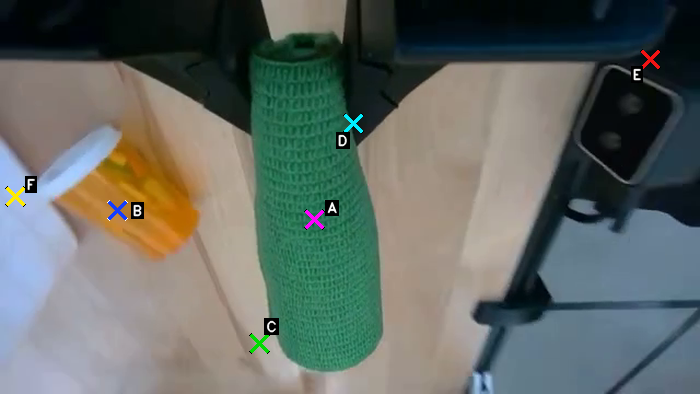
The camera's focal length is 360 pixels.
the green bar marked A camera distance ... 0.08 m
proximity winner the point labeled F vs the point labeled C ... the point labeled F
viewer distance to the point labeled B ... 0.18 m
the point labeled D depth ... 0.08 m
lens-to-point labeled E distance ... 0.14 m
